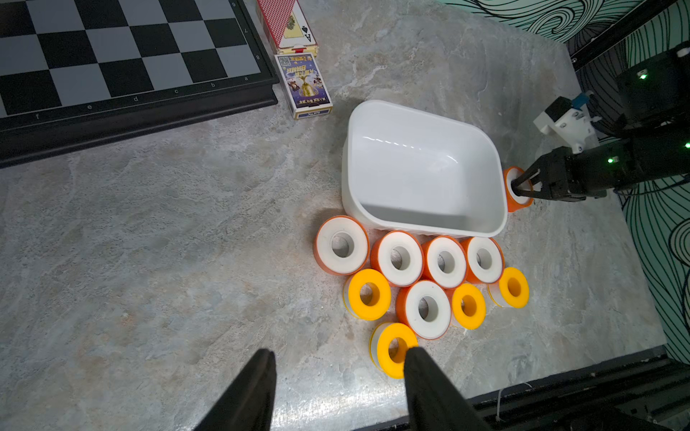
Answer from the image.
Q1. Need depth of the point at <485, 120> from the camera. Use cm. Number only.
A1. 48.3

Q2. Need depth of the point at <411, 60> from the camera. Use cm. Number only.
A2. 46.3

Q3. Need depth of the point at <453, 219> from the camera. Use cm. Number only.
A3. 39.4

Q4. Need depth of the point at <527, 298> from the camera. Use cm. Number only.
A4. 37.1

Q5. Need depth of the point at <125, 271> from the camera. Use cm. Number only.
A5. 25.4

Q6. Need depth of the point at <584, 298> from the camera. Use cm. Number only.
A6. 43.8

